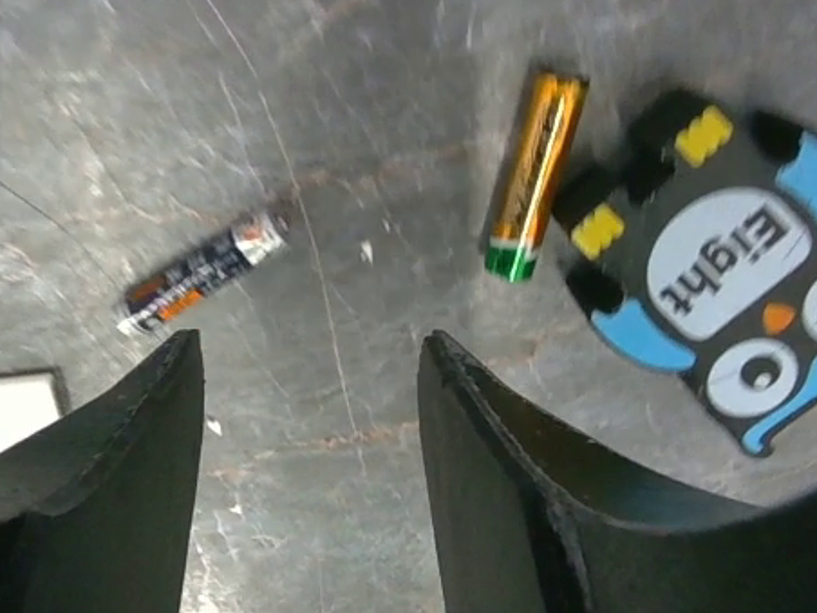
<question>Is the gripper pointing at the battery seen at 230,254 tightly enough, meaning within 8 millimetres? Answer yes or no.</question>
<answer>No.</answer>
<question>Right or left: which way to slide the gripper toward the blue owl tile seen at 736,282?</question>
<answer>right</answer>
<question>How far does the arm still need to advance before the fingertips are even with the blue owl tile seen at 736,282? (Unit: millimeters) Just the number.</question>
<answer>9</answer>
